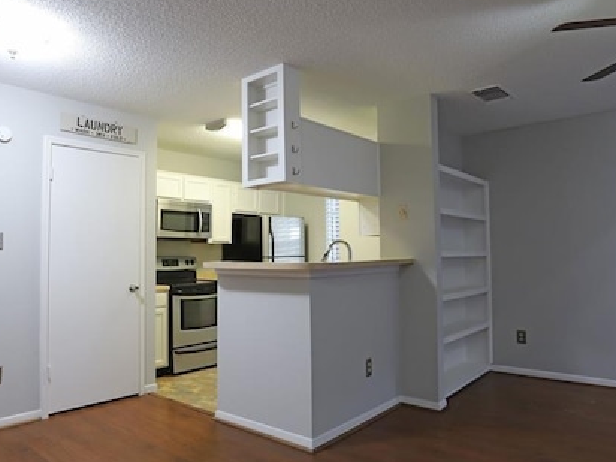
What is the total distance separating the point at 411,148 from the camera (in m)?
3.80

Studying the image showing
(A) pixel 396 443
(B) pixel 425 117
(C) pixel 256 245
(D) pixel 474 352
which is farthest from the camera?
(C) pixel 256 245

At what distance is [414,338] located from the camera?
371 centimetres

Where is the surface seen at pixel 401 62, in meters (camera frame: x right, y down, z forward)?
(0.61, -1.12, 3.06)

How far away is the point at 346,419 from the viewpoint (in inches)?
121

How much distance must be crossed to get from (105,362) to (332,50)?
2.94 metres

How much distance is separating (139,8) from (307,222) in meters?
4.31

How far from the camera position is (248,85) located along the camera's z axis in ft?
10.4

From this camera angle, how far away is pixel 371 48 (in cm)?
283

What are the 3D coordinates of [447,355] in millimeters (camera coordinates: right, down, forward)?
(1321, 1188, 4498)

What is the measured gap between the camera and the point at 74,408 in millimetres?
3366

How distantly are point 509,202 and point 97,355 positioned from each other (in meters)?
4.19

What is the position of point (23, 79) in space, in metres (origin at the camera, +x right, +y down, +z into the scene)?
(-2.02, -1.07, 3.03)

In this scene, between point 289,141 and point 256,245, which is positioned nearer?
point 289,141

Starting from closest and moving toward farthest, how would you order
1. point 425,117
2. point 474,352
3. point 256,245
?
point 425,117 < point 474,352 < point 256,245

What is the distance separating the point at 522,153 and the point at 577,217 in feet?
2.66

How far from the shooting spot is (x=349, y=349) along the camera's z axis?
3.14m

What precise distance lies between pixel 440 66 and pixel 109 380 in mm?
3469

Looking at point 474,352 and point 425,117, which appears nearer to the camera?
point 425,117

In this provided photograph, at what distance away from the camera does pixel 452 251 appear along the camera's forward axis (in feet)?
14.6

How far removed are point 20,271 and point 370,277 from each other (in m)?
2.55

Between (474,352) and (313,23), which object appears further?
(474,352)

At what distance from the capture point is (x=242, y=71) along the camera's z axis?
10.1 feet
